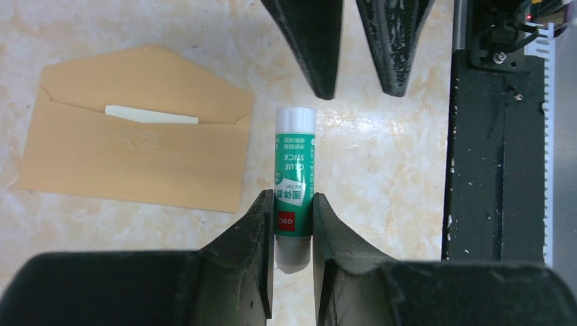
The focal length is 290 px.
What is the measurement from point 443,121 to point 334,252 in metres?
0.33

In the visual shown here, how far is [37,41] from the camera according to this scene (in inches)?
12.16

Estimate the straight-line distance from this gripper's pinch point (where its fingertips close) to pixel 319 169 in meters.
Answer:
0.18

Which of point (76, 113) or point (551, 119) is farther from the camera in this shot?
point (551, 119)

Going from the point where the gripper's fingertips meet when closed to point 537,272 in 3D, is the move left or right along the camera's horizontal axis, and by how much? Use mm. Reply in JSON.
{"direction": "right", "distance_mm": 27}

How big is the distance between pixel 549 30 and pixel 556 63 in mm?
45

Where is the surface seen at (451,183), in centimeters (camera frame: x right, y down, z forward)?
(18.3, 2.4, 33.8)

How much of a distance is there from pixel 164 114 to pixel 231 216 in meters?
0.13

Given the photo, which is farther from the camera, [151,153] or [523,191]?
[523,191]

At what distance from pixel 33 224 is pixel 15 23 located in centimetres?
21.3

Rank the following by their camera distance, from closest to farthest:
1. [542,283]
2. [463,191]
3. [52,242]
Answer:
[542,283] → [52,242] → [463,191]

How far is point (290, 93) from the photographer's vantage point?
1.084ft

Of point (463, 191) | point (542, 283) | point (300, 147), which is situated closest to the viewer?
point (542, 283)

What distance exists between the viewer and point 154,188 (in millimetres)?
304

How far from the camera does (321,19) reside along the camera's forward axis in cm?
14.3

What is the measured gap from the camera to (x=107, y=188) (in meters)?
0.30

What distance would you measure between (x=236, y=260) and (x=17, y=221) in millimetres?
341

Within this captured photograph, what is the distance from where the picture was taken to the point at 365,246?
3.23 inches

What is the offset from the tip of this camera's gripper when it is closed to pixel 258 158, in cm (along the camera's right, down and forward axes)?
(-3.8, -2.4, 16.9)

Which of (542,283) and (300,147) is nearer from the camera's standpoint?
(542,283)

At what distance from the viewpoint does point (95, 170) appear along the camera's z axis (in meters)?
0.30

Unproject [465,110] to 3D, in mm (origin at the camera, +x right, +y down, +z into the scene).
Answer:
(205, -63, 349)

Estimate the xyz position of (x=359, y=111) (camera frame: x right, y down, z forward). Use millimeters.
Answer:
(76, -59, 337)

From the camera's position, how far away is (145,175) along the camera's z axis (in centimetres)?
30.4

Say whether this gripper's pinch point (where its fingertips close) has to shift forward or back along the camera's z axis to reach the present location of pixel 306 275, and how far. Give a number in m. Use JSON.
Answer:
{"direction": "forward", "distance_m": 0.161}

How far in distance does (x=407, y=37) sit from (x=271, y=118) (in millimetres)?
215

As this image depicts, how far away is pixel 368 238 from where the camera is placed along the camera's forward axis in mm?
321
